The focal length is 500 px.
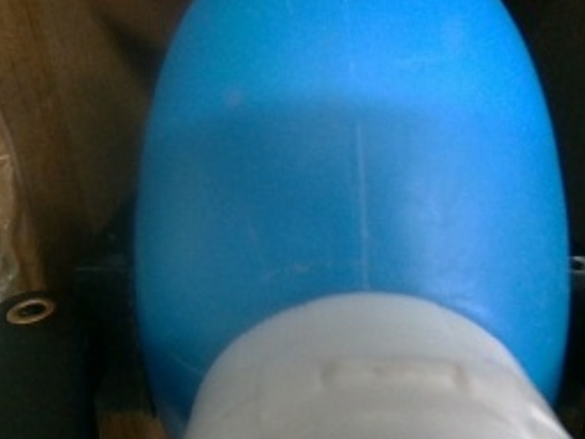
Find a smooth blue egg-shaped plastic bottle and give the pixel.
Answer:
(354, 165)

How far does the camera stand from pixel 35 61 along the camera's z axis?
71mm

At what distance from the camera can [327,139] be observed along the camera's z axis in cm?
6.3

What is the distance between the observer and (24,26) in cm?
6.8

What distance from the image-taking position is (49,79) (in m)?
0.07

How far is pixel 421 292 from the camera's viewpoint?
6.4 cm

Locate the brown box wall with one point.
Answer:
[54,72]

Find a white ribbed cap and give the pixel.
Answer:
(378, 396)

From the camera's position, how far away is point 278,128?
0.210 feet

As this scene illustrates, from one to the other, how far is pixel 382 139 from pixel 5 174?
48 millimetres

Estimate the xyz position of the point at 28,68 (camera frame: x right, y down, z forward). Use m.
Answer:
(-0.038, -0.022, 0.069)

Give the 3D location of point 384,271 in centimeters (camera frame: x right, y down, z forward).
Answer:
(1.1, 0.6, 6.4)

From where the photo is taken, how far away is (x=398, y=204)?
64mm

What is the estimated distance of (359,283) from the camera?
6.4cm
